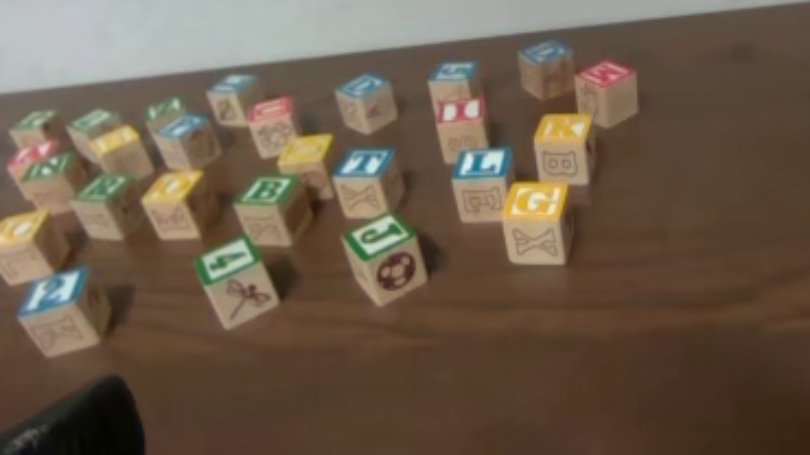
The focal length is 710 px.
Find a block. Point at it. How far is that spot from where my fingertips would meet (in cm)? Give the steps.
Where the fingertips would meet: pixel (477, 421), depth ≈ 9.5 cm
Block: pixel (382, 243), depth ≈ 34.7 cm
Ahead = object depth - fingertip depth = 34.7 - 9.5 = 25.2 cm
Right of the fingertips ≈ -4.7 cm
Down from the fingertips ≈ 0.6 cm
Straight-line distance = √(ahead² + right² + down²) = √(25.2² + (-4.7)² + 0.6²) = 25.6 cm
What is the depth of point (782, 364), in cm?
28.6
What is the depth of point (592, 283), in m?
0.343
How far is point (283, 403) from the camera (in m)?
0.313
